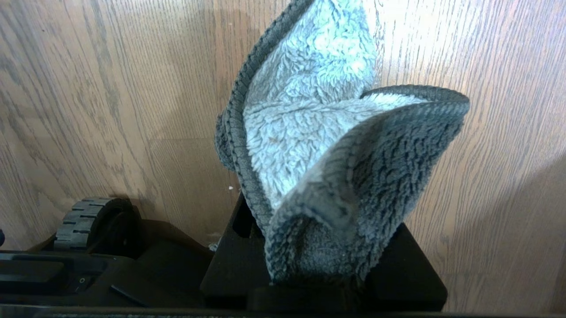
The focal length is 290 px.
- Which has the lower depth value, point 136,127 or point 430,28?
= point 430,28
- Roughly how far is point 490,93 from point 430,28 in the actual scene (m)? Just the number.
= 0.140
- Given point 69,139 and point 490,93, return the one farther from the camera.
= point 69,139
